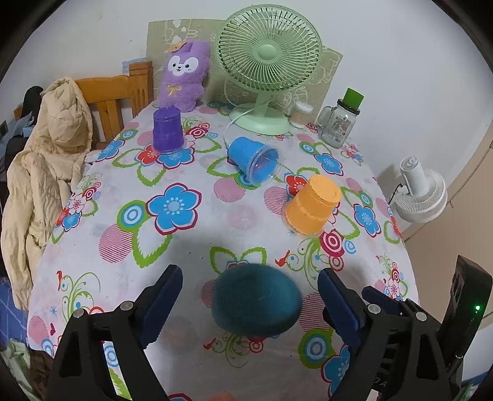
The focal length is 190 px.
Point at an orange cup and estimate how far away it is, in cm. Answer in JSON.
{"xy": [307, 213], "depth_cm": 25.6}
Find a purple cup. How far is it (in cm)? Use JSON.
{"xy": [168, 138], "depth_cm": 31.4}
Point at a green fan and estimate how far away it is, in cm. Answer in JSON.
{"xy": [283, 57], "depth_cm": 26.3}
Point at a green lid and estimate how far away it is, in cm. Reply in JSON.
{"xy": [353, 99], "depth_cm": 38.4}
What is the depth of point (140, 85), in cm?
41.0
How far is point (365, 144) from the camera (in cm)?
63.1
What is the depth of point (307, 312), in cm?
21.7
